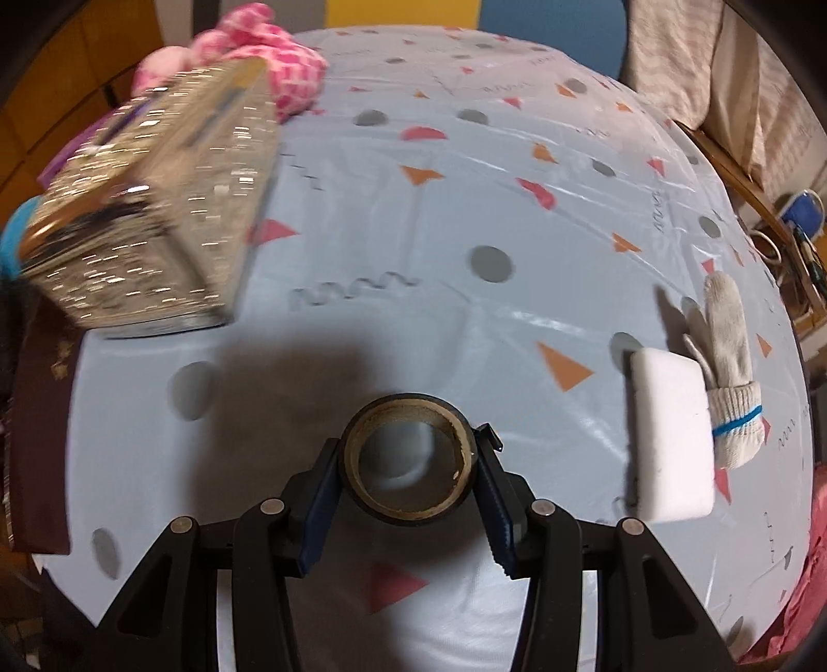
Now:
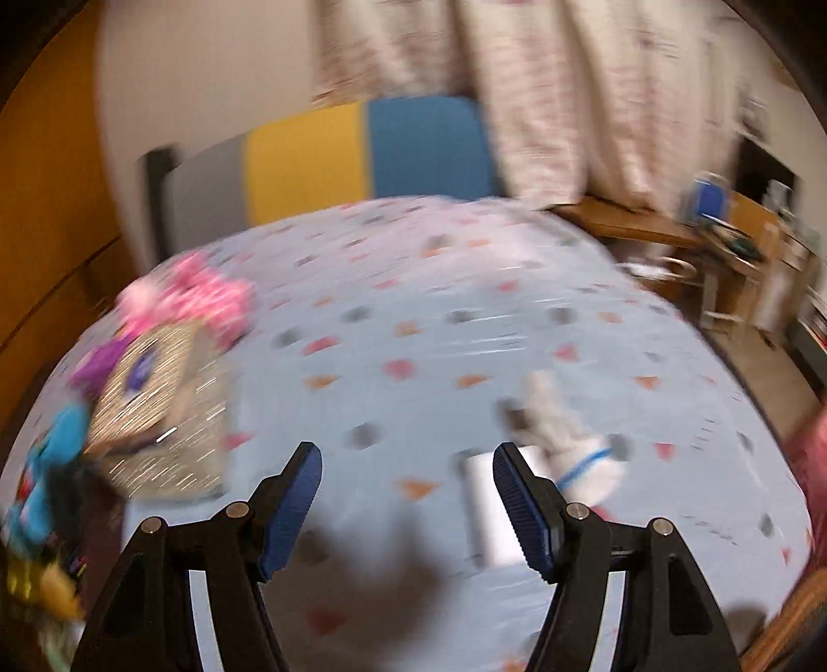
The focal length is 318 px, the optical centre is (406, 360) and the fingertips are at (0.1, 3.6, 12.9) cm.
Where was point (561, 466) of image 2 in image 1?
[727, 405]
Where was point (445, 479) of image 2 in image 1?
[602, 368]
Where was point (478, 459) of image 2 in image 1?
[648, 354]
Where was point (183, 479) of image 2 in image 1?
[161, 292]
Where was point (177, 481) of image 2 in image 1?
[151, 296]
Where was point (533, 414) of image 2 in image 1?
[715, 328]
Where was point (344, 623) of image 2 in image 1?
[417, 591]
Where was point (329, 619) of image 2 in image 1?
[394, 583]
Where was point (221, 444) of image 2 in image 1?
[243, 238]
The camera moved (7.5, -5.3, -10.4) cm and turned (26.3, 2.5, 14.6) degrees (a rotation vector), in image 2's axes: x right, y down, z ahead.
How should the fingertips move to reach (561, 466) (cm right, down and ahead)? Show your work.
In image 1: (727, 405)
Lens distortion: too large to triangulate
Depth: about 21.6 cm
Right of the camera: about 12.0 cm
Down from the camera: about 8.2 cm
Offset = (right, down, depth) - fingertips = (12.0, 8.2, 21.6) - (0.1, 3.6, 12.9) = (11.9, 4.6, 8.7) cm
If I closed now, would that point be between the fingertips? no
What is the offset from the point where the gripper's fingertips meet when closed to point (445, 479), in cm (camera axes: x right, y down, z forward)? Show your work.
In image 1: (602, 368)
Lens distortion: too large to triangulate
Depth: about 25.1 cm
Right of the camera: about 3.3 cm
Down from the camera: about 9.9 cm
Offset = (right, down, depth) - fingertips = (3.3, 9.9, 25.1) - (0.1, 3.6, 12.9) = (3.2, 6.3, 12.2) cm
If I closed now, would that point be between the fingertips? no
